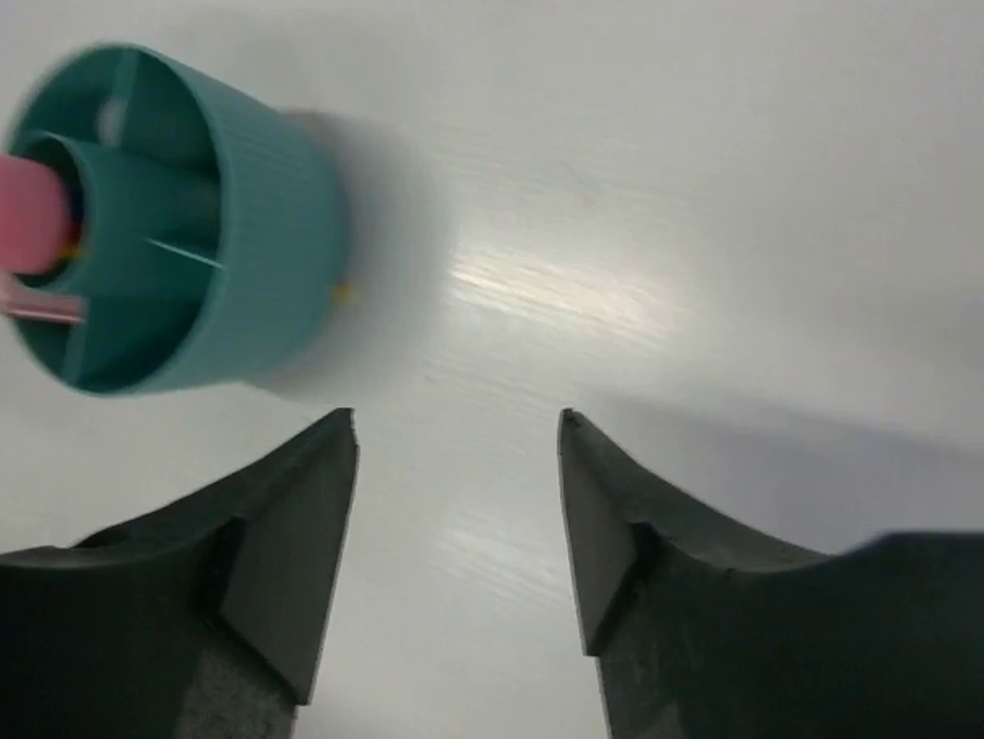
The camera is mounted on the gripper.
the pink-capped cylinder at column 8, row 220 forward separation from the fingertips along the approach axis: 88 mm.
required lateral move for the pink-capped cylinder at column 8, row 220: Left.
